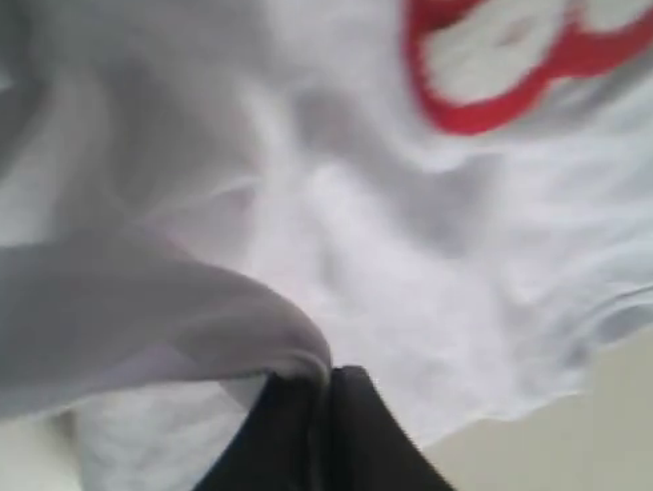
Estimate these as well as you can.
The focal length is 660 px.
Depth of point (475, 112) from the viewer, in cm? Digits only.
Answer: 16.1
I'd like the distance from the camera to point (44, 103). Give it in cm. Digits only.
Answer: 13.0
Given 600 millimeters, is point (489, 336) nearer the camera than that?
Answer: Yes.
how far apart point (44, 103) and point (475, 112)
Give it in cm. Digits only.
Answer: 9.7
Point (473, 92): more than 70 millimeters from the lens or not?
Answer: Yes.
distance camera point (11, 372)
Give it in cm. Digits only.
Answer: 15.5
